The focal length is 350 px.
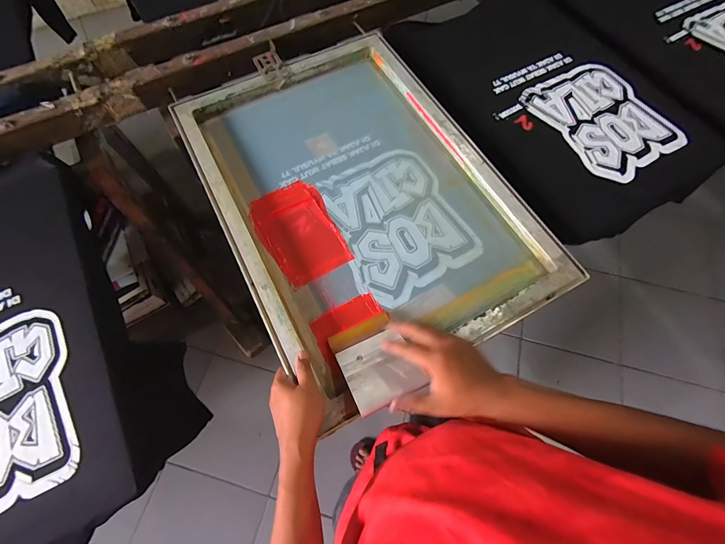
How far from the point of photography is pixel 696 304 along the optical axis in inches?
57.38

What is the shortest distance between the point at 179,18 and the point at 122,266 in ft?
2.373

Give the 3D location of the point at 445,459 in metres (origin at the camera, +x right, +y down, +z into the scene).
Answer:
(0.080, 0.180, 0.335)

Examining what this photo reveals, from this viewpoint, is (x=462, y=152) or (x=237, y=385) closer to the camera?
(x=462, y=152)

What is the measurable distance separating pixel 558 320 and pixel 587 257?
334mm

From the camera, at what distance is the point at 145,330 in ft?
3.303

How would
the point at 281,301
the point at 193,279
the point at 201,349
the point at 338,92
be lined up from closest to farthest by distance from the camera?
the point at 281,301
the point at 338,92
the point at 193,279
the point at 201,349

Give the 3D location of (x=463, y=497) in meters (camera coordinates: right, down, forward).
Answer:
(0.082, 0.184, 0.285)

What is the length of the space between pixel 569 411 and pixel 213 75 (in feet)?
2.832

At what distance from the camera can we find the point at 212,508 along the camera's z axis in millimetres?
1205

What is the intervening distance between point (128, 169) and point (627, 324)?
6.680 feet

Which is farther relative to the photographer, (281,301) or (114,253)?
(114,253)

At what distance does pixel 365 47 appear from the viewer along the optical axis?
75.0cm

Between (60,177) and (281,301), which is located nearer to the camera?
(281,301)

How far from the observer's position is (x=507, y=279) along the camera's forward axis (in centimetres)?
56.3

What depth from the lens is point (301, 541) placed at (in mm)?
354

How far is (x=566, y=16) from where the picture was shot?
82.7 cm

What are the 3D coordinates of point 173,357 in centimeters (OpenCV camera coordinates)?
(-37.1, 16.7, 68.3)

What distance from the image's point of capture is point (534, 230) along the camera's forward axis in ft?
1.874

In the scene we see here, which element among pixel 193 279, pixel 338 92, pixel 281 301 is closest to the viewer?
pixel 281 301

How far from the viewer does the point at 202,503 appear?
1.204 m

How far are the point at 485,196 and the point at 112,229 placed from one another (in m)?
1.119

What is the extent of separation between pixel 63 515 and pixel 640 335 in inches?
76.54
